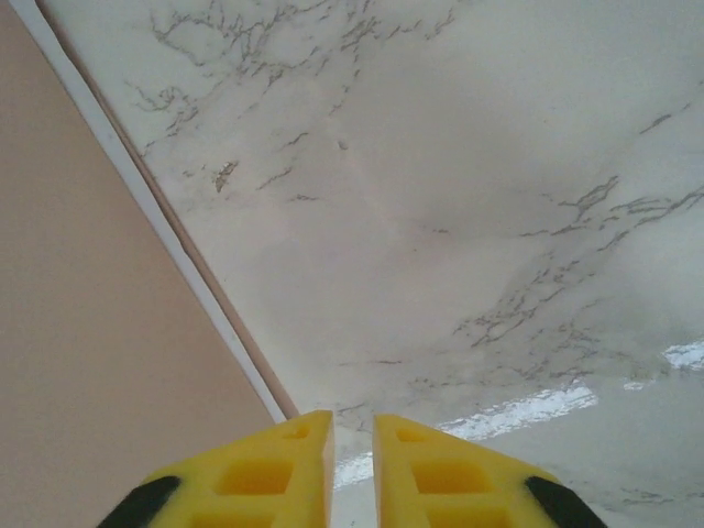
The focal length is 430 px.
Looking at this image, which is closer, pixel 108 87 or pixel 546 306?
pixel 546 306

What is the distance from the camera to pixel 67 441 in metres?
0.224

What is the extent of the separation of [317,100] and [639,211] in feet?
0.365

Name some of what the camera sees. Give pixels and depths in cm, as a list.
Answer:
- white strip [141, 196]: 17.9 cm
- tan cover [88, 363]: 20.8 cm

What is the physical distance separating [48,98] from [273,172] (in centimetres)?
10.6

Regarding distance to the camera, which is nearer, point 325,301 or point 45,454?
point 325,301

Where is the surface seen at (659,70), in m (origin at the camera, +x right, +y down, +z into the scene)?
(0.089, -0.057, 0.124)

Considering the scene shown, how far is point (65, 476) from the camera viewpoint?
0.231 metres

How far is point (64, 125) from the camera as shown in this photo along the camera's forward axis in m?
0.182

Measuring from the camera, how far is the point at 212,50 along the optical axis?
159mm

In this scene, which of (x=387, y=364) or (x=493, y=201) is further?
(x=387, y=364)

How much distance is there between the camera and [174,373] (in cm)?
19.5

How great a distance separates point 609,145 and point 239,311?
0.146 metres

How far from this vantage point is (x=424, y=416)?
0.167m

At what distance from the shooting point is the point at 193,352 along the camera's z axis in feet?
0.623

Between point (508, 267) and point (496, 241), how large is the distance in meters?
0.010

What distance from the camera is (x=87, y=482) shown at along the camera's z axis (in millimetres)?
227

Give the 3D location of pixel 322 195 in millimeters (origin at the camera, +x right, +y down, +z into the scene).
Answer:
(-11, -27, 159)
